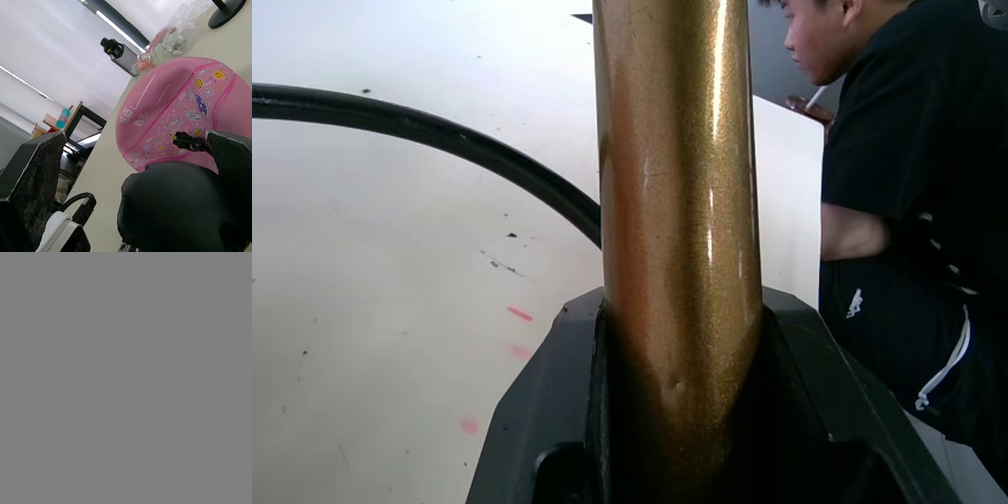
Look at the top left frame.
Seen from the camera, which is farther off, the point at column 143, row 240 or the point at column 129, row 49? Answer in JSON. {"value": "point at column 129, row 49"}
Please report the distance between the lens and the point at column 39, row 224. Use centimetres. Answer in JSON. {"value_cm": 6.9}
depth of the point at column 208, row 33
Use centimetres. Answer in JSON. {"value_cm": 52.7}
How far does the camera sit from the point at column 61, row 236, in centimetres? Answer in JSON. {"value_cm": 15.7}
